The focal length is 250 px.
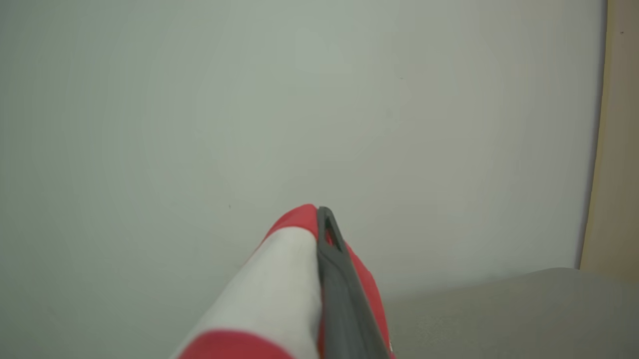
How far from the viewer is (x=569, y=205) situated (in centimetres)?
89.9

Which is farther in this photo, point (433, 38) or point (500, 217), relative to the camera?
point (500, 217)

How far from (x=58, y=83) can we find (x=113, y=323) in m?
0.570

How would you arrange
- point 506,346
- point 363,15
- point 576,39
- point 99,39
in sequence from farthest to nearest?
point 576,39, point 363,15, point 99,39, point 506,346

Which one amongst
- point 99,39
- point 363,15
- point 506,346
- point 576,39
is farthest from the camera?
point 576,39

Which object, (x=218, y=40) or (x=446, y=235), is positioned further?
(x=446, y=235)

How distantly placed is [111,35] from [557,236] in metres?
1.529

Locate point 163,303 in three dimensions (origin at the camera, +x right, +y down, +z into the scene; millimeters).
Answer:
(-386, 267, 610)

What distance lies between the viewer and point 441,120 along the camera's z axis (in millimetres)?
706

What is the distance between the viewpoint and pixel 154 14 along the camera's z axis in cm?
51.2

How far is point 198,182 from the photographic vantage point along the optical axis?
591 mm

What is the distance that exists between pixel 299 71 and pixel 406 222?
0.516m

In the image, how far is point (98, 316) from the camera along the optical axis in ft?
1.893

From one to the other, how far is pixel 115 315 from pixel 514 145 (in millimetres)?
1263

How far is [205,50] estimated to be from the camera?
1.799 feet

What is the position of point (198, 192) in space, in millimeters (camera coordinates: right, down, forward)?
(-286, -17, 595)

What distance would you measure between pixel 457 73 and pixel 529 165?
1.424ft

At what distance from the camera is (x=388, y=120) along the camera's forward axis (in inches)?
26.47

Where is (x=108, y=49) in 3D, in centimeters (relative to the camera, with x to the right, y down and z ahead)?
(-44.6, -32.3, 50.4)

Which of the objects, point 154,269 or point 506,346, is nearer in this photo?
point 506,346

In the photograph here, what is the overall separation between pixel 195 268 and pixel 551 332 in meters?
0.793

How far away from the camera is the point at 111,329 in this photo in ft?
1.929

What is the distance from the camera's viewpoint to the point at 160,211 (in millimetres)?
580
